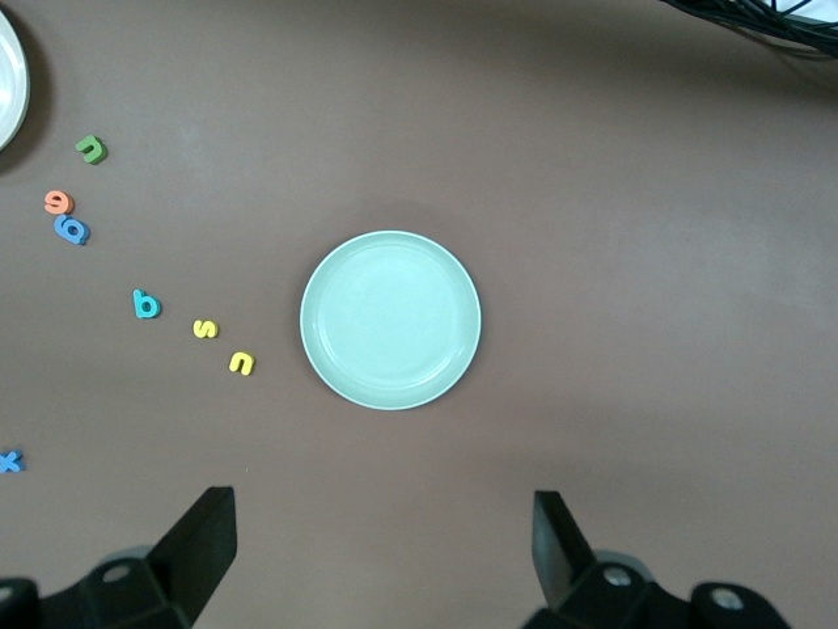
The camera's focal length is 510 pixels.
distance camera the blue plate located at [390, 304]
[inches] Answer in JSON. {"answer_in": 22.7}
